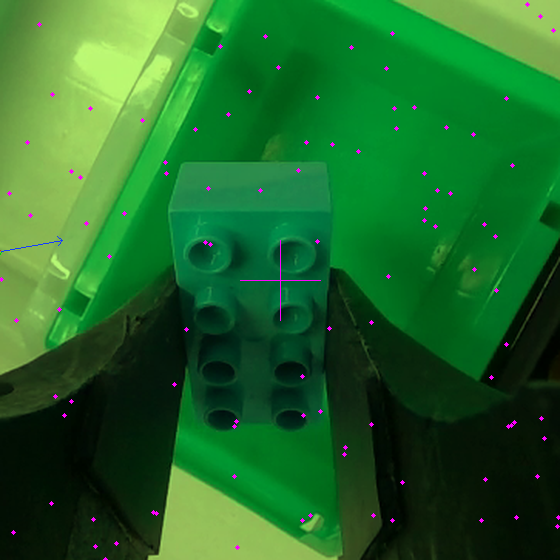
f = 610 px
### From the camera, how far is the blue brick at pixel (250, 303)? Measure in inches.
4.9 inches

